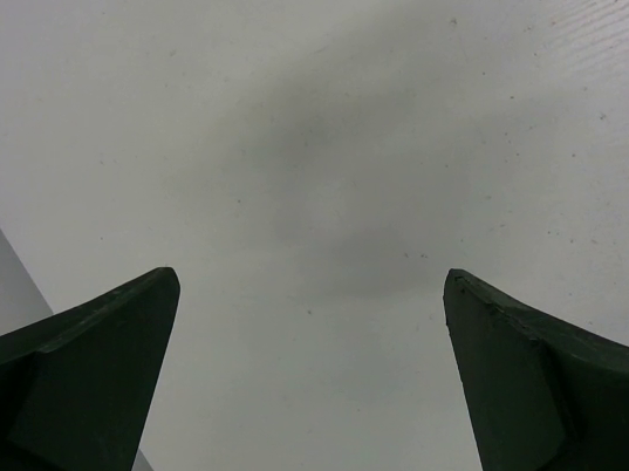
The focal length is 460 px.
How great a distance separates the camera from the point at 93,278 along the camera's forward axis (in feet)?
1.339

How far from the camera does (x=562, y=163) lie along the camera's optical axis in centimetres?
21.9

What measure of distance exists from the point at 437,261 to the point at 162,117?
0.664 feet

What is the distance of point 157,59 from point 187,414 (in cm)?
31.2

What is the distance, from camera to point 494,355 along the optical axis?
10.4 cm

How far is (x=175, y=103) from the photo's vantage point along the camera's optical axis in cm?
29.9

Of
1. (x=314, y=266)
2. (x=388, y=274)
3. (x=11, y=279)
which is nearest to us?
(x=388, y=274)

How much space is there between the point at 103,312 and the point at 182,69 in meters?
0.221

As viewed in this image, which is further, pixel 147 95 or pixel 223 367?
pixel 223 367

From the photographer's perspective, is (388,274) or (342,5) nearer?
(342,5)

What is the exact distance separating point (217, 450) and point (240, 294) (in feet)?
0.615

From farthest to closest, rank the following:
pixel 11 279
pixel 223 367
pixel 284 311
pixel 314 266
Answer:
pixel 11 279 > pixel 223 367 > pixel 284 311 > pixel 314 266

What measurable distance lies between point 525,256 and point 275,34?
0.183m

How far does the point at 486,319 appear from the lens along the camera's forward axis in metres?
0.108

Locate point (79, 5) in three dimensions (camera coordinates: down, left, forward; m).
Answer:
(-0.152, 0.155, 0.300)

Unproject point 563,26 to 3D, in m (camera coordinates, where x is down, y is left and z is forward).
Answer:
(-0.093, -0.111, 0.197)

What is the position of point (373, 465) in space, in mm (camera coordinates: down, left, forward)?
(179, -46, 356)

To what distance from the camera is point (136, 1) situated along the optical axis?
11.05 inches

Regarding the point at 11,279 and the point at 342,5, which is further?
the point at 11,279

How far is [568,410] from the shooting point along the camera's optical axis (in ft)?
0.237

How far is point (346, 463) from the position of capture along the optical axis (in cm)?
36.8

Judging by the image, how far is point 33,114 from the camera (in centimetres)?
35.7

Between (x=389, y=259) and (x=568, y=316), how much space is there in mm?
104
